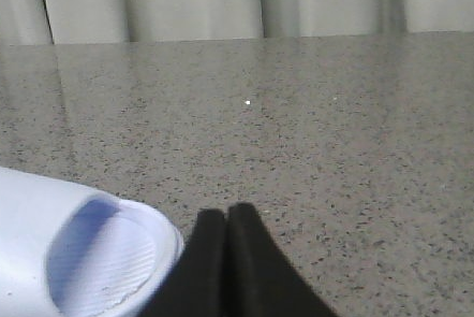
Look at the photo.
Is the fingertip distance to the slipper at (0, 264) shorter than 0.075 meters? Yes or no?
No.

